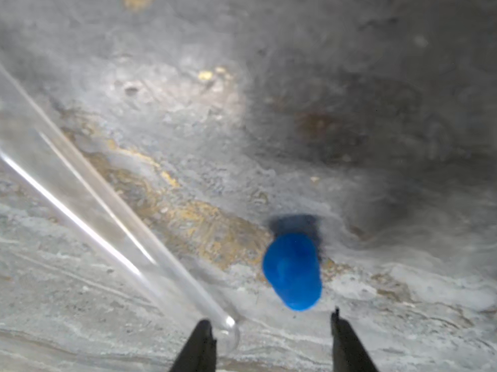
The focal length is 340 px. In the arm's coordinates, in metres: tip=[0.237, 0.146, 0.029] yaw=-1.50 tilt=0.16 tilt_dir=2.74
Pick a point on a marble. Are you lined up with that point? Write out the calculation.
Marble: pixel (490, 63)
Going straight down, the gripper lands at: (283, 311)
Error right in the picture ≈ 0.040 m
Error up in the picture ≈ 0.070 m
Picture right, in the arm's axes = (cos(yaw), sin(yaw)) = (cos(-1.50), sin(-1.50)) = (0.071, -0.997)
Picture up, in the arm's axes = (-sin(yaw), cos(yaw)) = (0.997, 0.071)
Move = error right × picture right + error up × picture up = 0.040 × (0.071, -0.997) + 0.070 × (0.997, 0.071) = (0.073, -0.035) m
Target = tip + move = (0.237, 0.146) + (0.073, -0.035) = (0.310, 0.111) m
Distance to move = √(0.073² + (-0.035)²) = 0.081 m
Lined up (within 0.02 m)? 0.081 ≥ 0.02, so no
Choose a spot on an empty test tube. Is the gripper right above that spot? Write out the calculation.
Empty test tube: pixel (47, 146)
Going straight down, the gripper lands at: (283, 311)
Error right in the picture ≈ -0.068 m
Error up in the picture ≈ 0.042 m
Picture right, in the arm's axes = (cos(yaw), sin(yaw)) = (cos(-1.50), sin(-1.50)) = (0.071, -0.997)
Picture up, in the arm's axes = (-sin(yaw), cos(yaw)) = (0.997, 0.071)
Move = error right × picture right + error up × picture up = -0.068 × (0.071, -0.997) + 0.042 × (0.997, 0.071) = (0.037, 0.071) m
Target = tip + move = (0.237, 0.146) + (0.037, 0.071) = (0.274, 0.217) m
Distance to move = √(0.037² + 0.071²) = 0.080 m
Lined up (within 0.02 m)? 0.080 ≥ 0.02, so no
